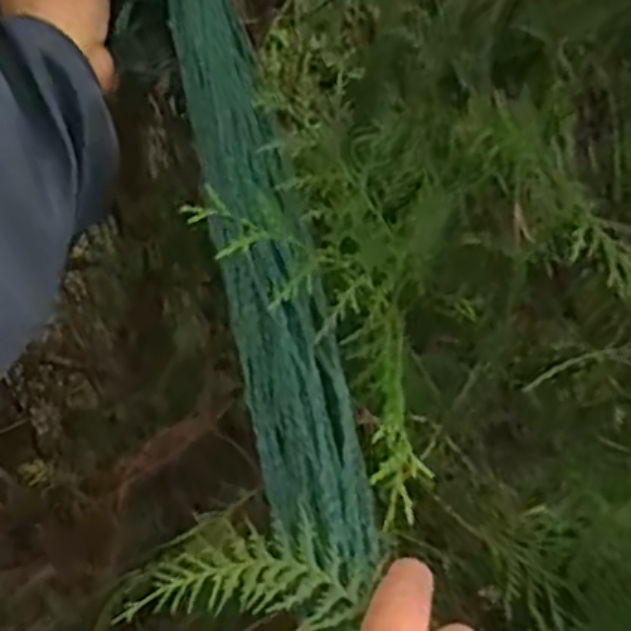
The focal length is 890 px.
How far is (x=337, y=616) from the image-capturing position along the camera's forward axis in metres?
0.320

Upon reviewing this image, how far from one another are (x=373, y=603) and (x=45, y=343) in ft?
2.371

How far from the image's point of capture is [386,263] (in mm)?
396

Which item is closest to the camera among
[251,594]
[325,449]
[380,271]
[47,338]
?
[251,594]

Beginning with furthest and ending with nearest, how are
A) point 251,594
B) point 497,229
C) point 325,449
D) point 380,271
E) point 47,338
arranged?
point 47,338
point 497,229
point 380,271
point 325,449
point 251,594

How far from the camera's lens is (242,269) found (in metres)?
0.388

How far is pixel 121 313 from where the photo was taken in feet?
3.203

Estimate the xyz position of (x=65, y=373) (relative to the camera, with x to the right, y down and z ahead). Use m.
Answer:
(-0.281, 0.065, 0.973)

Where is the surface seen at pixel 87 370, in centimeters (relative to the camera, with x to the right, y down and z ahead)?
(-25.6, 6.1, 97.6)

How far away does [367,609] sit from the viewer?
324mm

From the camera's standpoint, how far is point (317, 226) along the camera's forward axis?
0.373 m

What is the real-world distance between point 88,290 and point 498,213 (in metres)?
0.605

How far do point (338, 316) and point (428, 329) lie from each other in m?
0.131

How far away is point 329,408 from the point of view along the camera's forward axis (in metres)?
0.365

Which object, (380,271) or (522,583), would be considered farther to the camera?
(380,271)

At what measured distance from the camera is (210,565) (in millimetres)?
317

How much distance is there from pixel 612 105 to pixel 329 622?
1.202ft

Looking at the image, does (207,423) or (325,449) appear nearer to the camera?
(325,449)

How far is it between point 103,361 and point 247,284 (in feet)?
2.077

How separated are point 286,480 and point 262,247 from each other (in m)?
0.100

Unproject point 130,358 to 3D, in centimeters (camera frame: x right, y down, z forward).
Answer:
(-20.8, 4.8, 98.4)

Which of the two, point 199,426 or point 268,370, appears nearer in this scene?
point 268,370

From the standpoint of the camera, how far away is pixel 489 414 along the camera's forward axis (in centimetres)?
48.1
